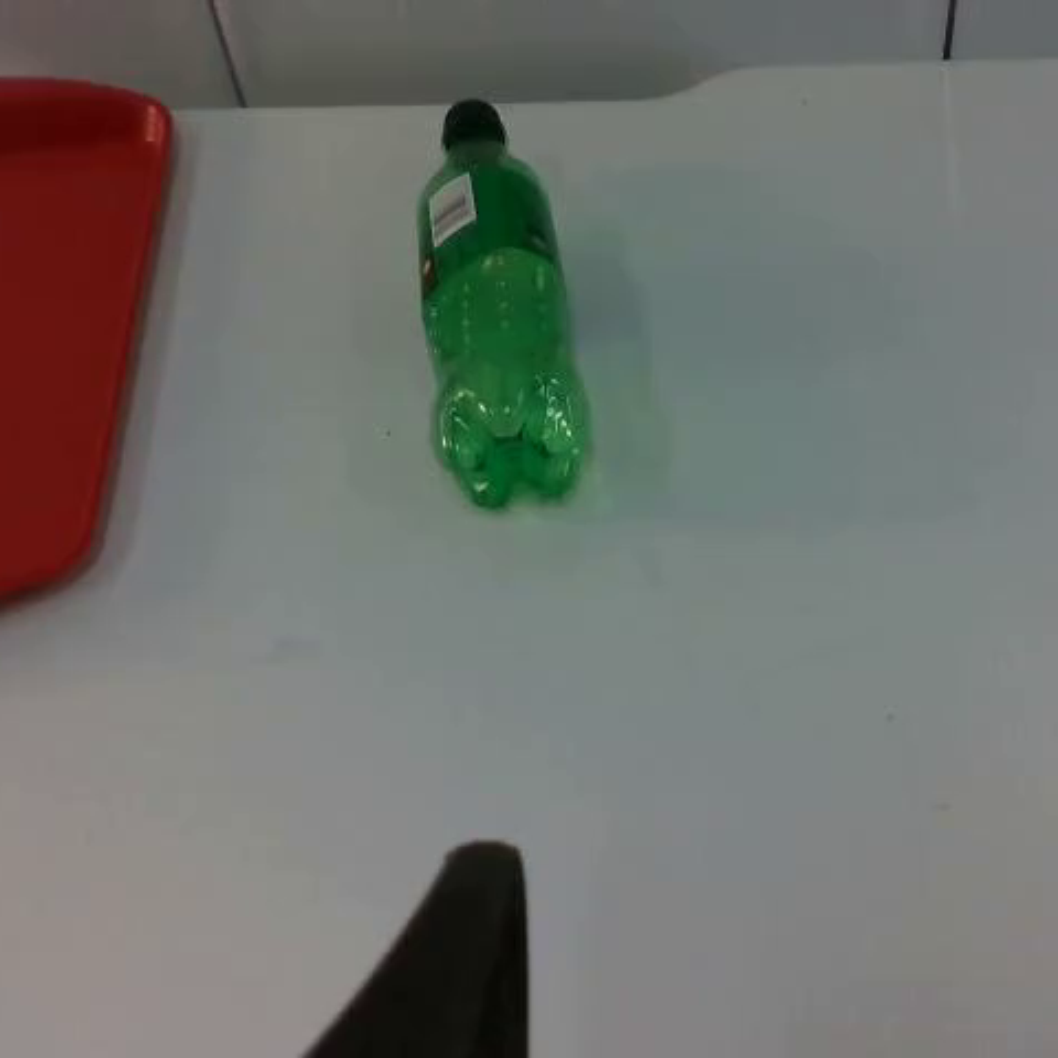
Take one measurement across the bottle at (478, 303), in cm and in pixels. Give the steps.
Real size ≈ 6.0 cm
Edges: (424, 309), (564, 295)
Size in pixels = sqrt((564 - 424)^2 + (309 - 295)^2) = 141 px
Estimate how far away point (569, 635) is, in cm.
49.3
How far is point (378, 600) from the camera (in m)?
0.513
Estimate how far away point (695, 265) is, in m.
0.631
